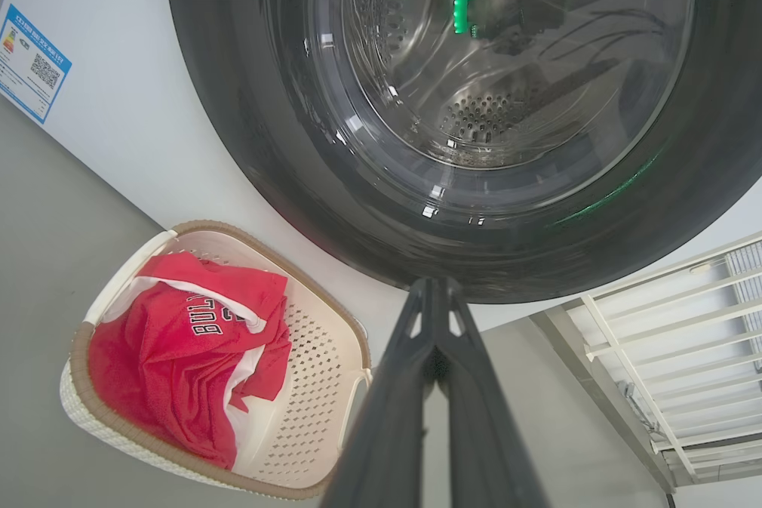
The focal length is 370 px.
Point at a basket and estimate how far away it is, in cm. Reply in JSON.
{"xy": [298, 423], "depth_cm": 51.7}
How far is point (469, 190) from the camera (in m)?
0.416
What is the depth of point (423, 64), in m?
0.381
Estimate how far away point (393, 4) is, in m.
0.353
